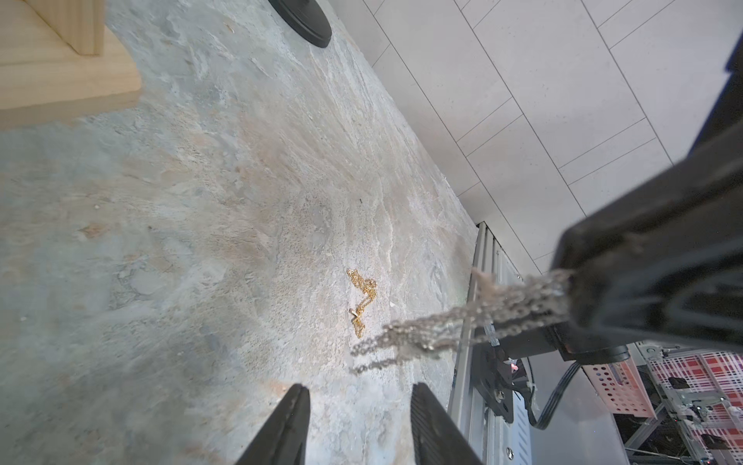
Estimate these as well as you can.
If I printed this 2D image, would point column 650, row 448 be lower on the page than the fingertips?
Yes.
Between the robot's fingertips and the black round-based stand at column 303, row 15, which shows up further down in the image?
The robot's fingertips.
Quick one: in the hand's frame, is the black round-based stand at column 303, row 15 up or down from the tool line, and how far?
Up by 18.8 centimetres.
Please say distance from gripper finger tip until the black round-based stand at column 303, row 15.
About 43.6 centimetres.
